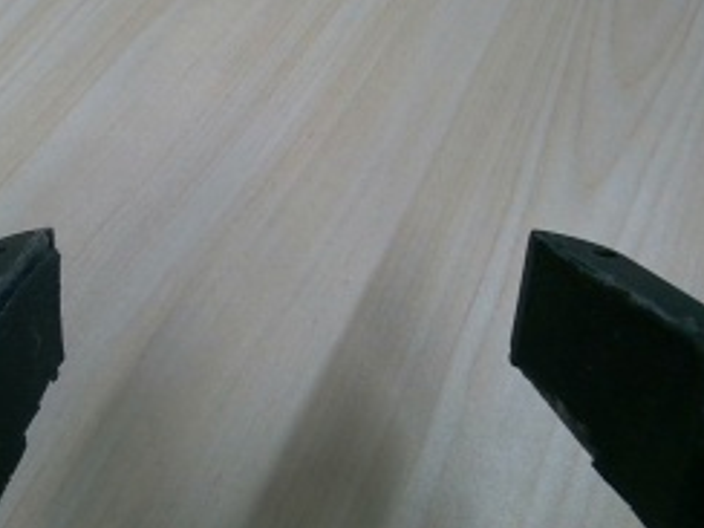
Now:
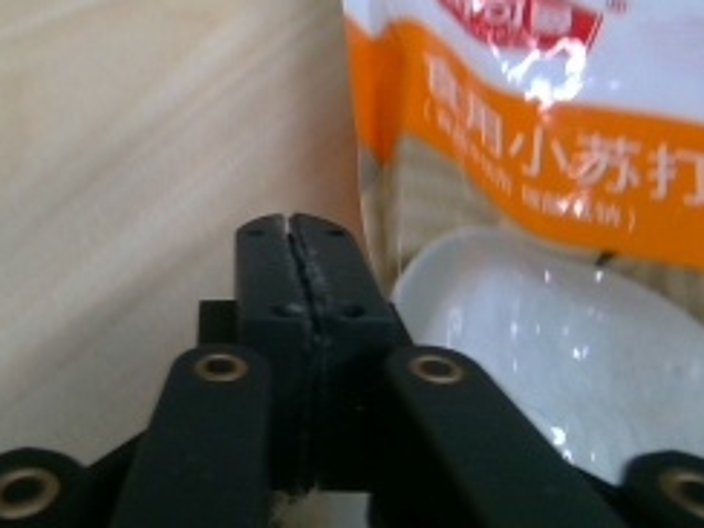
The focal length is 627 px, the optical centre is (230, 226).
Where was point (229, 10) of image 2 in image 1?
out of view
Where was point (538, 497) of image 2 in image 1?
on the gripper
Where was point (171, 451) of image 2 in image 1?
on the gripper
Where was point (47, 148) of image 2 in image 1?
out of view
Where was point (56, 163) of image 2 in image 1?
out of view
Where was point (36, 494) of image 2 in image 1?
on the gripper
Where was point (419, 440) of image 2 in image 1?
on the gripper
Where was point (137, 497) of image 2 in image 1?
on the gripper
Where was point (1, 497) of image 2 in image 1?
on the gripper
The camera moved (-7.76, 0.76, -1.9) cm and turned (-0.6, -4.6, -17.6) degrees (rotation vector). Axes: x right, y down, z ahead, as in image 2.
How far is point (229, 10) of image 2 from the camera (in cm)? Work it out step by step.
Match in image 1: out of view, so can't triangulate
Depth: about 17.0 cm
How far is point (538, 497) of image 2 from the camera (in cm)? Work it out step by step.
Match in image 1: it moves with the camera, so can't triangulate
Depth: about 5.2 cm
